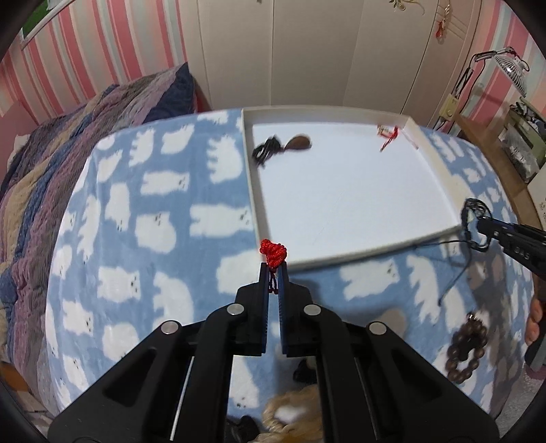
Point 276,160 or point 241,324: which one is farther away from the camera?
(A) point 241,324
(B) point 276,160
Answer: (B)
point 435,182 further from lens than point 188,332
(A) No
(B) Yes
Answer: (B)
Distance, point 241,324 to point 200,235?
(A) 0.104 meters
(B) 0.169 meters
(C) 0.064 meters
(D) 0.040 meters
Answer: (B)
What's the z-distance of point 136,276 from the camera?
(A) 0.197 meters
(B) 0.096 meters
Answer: (A)
